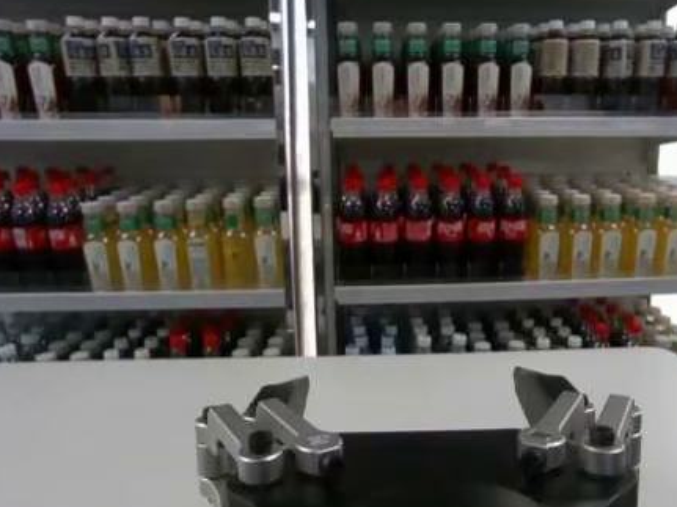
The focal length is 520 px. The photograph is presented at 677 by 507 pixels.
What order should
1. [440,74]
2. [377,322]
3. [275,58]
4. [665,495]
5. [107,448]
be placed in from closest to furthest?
[665,495]
[107,448]
[275,58]
[440,74]
[377,322]

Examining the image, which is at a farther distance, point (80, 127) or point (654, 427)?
point (80, 127)

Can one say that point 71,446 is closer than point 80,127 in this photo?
Yes

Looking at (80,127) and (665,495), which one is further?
(80,127)

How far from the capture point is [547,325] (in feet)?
4.131

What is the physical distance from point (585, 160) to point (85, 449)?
137.8 centimetres

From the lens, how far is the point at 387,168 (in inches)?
51.10

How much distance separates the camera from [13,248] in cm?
118.7

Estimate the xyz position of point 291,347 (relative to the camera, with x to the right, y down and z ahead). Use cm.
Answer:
(-9.4, 19.6, 109.5)

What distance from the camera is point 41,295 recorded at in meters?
1.168

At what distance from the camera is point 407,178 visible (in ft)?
3.901

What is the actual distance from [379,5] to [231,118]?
0.523m

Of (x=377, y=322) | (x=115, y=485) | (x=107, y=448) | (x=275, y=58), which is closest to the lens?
(x=115, y=485)

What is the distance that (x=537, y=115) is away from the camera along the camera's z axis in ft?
3.559

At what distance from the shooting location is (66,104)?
116.3 centimetres

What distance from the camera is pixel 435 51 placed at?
1.102 meters

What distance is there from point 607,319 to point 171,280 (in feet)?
3.334

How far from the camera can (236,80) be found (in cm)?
113.2

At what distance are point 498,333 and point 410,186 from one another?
420 mm

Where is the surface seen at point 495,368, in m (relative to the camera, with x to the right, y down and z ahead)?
(0.178, 0.129, 0.567)

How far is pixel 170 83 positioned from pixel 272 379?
0.803m

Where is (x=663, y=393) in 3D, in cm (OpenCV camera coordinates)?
(32.8, 14.1, 48.4)

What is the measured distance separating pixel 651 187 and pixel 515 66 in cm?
46.2
